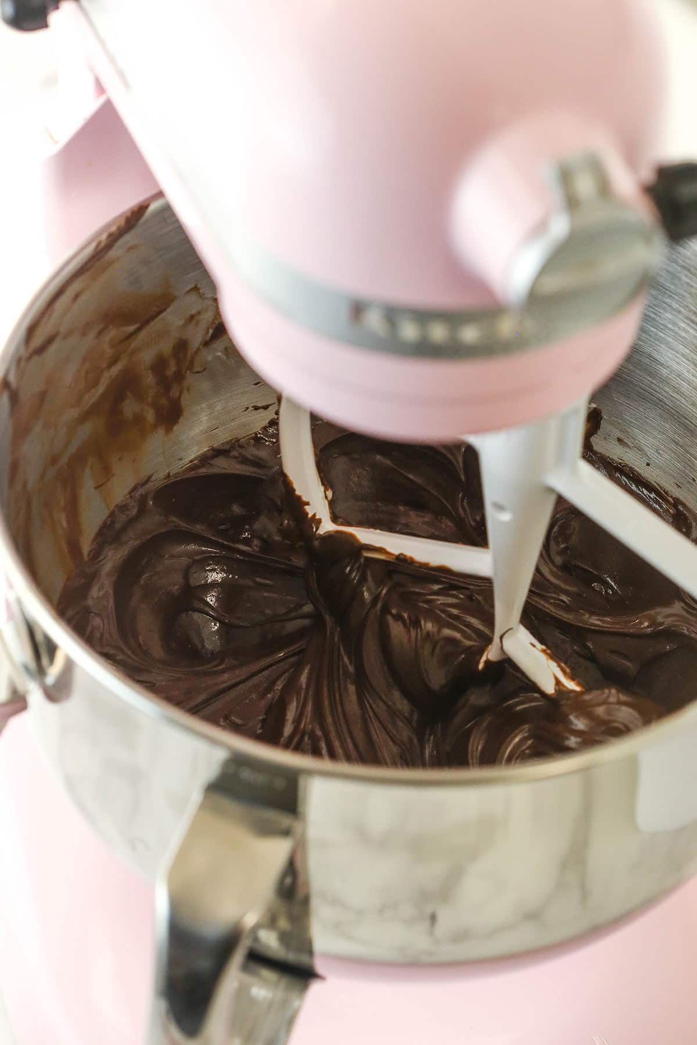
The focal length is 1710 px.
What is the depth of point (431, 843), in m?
0.470
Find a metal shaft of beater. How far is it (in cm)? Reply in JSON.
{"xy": [524, 529], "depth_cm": 53.4}
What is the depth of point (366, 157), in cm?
38.9
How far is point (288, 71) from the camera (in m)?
0.395
